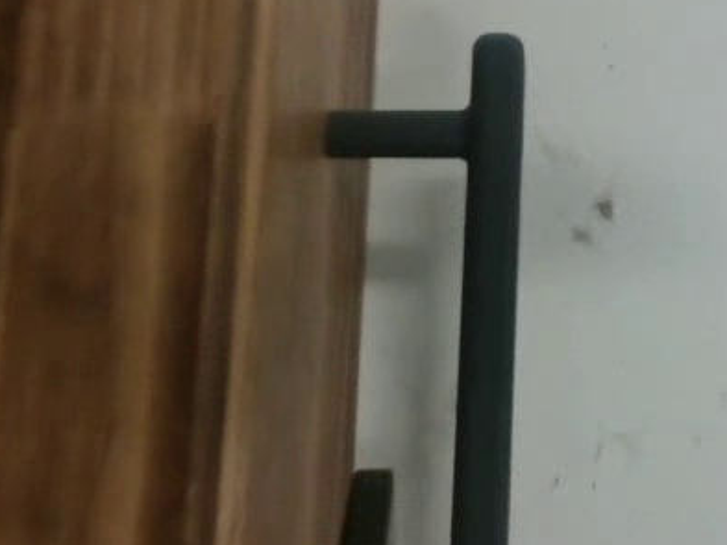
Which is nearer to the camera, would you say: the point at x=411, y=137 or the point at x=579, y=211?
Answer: The point at x=411, y=137
